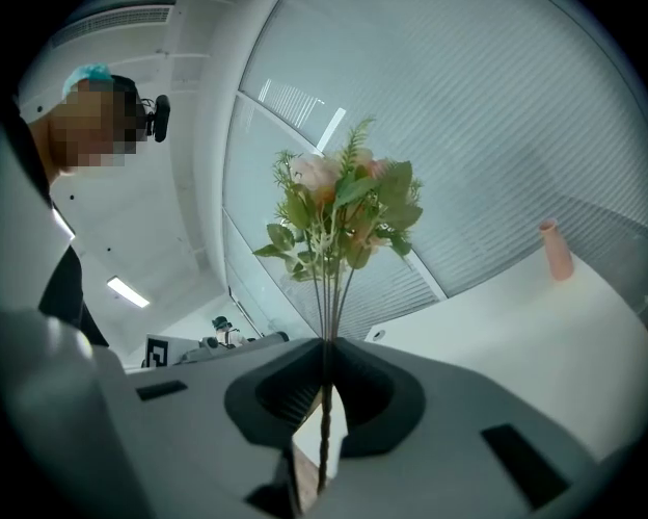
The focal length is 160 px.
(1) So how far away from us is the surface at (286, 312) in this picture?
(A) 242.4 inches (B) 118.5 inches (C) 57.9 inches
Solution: C
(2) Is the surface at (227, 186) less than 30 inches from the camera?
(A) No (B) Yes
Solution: A
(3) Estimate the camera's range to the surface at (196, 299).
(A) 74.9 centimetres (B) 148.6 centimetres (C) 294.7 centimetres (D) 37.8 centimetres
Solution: C
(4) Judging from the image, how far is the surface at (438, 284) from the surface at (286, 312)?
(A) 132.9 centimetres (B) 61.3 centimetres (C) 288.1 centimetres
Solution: A
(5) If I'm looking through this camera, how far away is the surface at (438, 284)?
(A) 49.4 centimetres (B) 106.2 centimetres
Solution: A
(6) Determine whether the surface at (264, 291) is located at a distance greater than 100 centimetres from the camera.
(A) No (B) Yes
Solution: B
